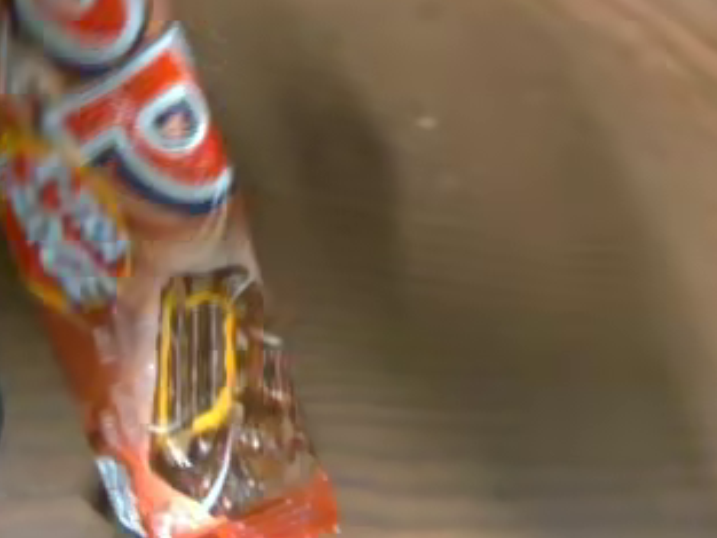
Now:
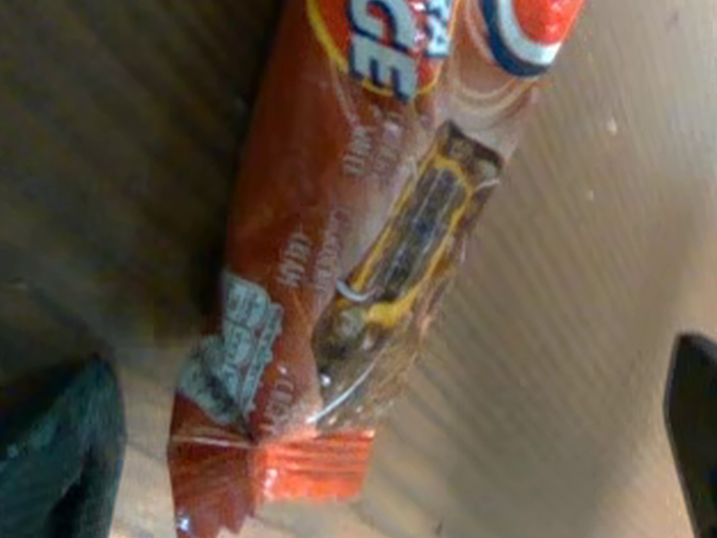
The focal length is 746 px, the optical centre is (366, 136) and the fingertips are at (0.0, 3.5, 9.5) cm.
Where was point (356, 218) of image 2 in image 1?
[131, 383]
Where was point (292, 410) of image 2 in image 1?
[169, 521]
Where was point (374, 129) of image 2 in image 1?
[108, 324]
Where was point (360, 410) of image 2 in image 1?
[255, 483]
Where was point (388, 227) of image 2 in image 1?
[163, 372]
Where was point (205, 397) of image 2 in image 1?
out of view
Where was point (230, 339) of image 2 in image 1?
[113, 500]
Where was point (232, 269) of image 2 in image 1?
[90, 457]
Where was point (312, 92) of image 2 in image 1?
[65, 329]
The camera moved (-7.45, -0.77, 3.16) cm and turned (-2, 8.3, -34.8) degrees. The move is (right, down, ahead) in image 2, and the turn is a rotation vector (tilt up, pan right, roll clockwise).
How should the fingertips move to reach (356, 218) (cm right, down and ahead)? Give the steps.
Same point in image 1: (131, 383)
Lens distortion: small
Without the rotation = (131, 383) rotated by (2, -8.3, 34.8) degrees = (-86, 150)
Disparity in x = -86 - 356 = -442 px
Pixels from centre = -86 - 366 = -452 px
Depth = (focal length * move right - pixels from centre * move ahead) / disparity = (746 * (-7.45) - (-452) * 3.16) / (-442) = (-5557.7 - (-1428.32)) / (-442) = -4129.38 / (-442) = 9.3 cm
Right of the camera = (x - centre x) * depth / focal length = (356 - 366) * 9.3 / 746 = -0.1 cm
Down from the camera = (y - centre y) * depth / focal length = (218 - 136) * 9.3 / 746 = 1.0 cm
From the fingertips = (right, down, depth) - fingertips = (-0.1, 1.0, 9.3) - (0.0, 3.5, 9.5) = (-0.1, -2.5, -0.2) cm
Between the fingers? no
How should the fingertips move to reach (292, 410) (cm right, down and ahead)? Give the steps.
Same point in image 1: (169, 521)
Lens distortion: small
Without the rotation = (169, 521) rotated by (2, -8.3, 34.8) degrees = (-134, 293)
Disparity in x = -134 - 292 = -426 px
Pixels from centre = -134 - 366 = -500 px
Depth = (focal length * move right - pixels from centre * move ahead) / disparity = (746 * (-7.45) - (-500) * 3.16) / (-426) = (-5557.7 - (-1580)) / (-426) = -3977.7 / (-426) = 9.3 cm
Right of the camera = (x - centre x) * depth / focal length = (292 - 366) * 9.3 / 746 = -0.9 cm
Down from the camera = (y - centre y) * depth / focal length = (410 - 136) * 9.3 / 746 = 3.4 cm
From the fingertips = (right, down, depth) - fingertips = (-0.9, 3.4, 9.3) - (0.0, 3.5, 9.5) = (-0.9, -0.1, -0.2) cm
Between the fingers? yes
